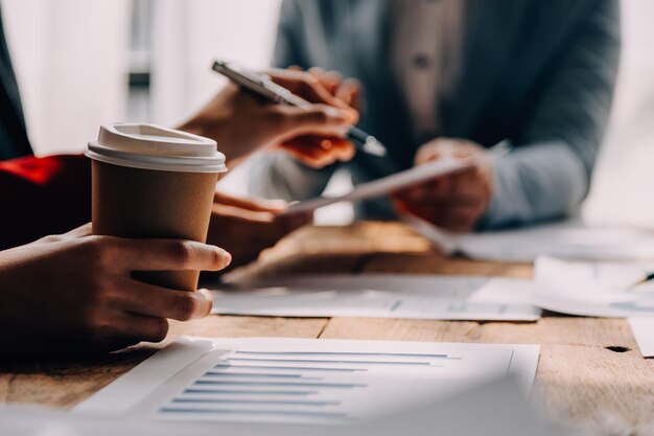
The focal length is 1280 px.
- width (the paper coffee cup seen at (155, 188)) (inches): 3
- the white plastic cup lid camera range (inches): 31
- longest side of the white plastic cup lid (inches): 3
- length of the document on table seen at (304, 379) (inches): 11
